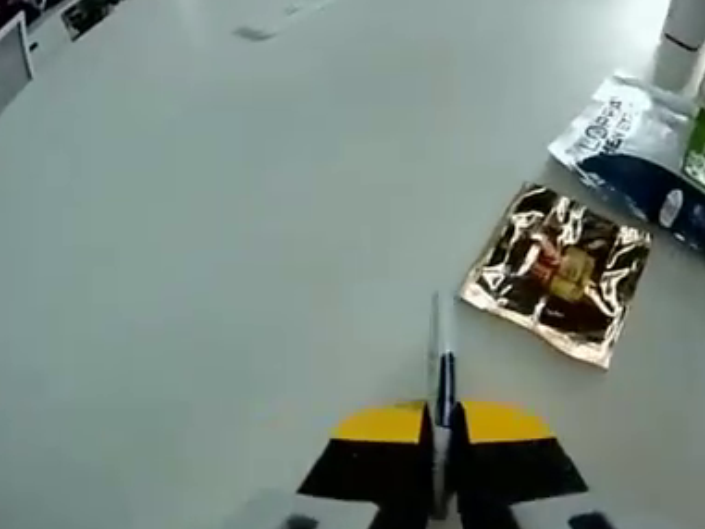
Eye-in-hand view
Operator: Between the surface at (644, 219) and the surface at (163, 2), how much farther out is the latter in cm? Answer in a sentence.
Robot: The surface at (163, 2) is 33.1 cm farther back.
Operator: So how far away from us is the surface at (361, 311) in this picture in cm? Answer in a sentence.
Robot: I'd say 14.7 cm.
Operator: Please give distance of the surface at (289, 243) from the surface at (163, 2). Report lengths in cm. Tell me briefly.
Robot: 56.3 cm or so.
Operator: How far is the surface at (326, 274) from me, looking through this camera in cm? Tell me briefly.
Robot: Looks like 15.8 cm.
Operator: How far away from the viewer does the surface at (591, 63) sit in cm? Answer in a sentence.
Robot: It's 19.1 cm away.
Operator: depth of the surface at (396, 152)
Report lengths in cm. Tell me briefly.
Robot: Depth: 18.3 cm.
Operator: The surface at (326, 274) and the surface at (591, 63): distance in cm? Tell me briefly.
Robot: 21.0 cm
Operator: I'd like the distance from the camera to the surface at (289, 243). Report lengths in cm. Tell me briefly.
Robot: Roughly 17.1 cm from the viewpoint.
